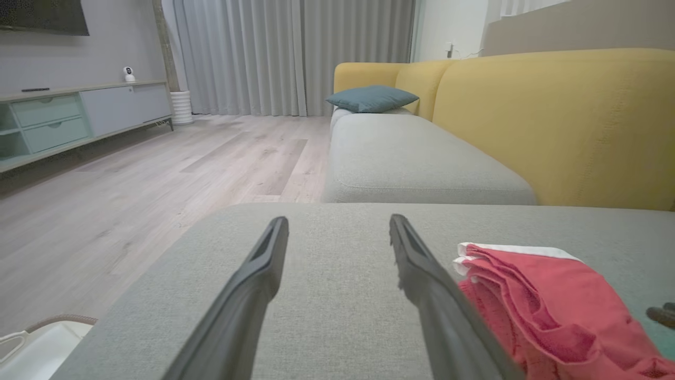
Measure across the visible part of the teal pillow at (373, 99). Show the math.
Physical size ~ 66.1 cm
Opposite edges: (326, 99), (418, 99)
Size in pixels = 418 - 326 = 92 px
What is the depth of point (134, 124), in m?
2.194
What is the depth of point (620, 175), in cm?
55.9
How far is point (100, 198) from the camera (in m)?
1.298
